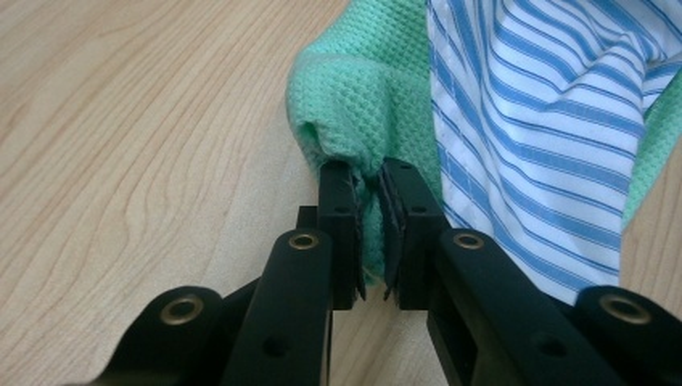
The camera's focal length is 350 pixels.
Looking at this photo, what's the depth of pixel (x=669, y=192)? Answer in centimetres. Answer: 13.0 centimeters
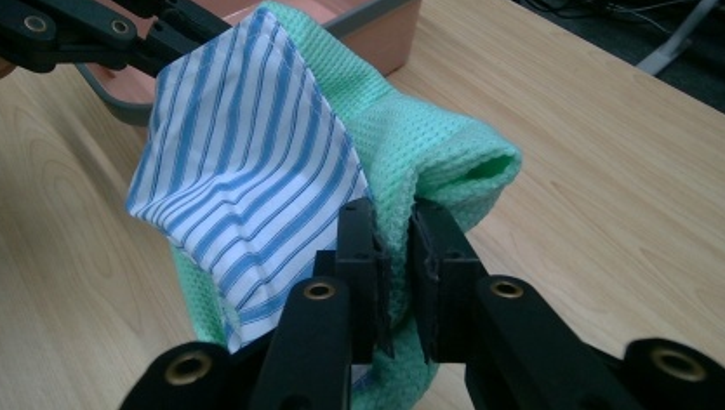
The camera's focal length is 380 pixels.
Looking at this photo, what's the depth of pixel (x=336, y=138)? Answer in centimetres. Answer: 11.0 centimeters
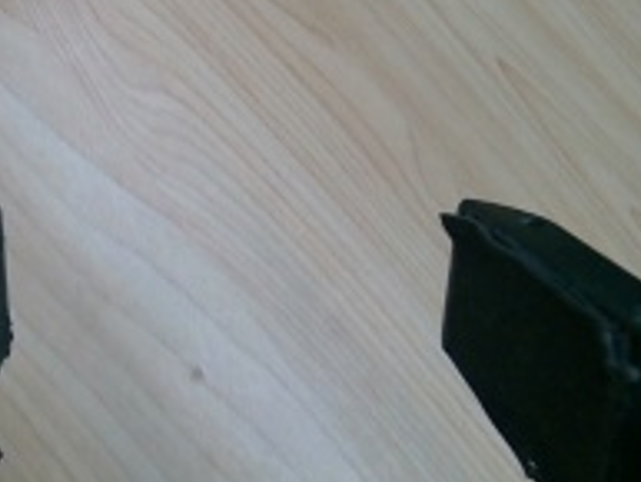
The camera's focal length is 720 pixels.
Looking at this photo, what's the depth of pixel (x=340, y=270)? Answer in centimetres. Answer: 23.8 centimeters
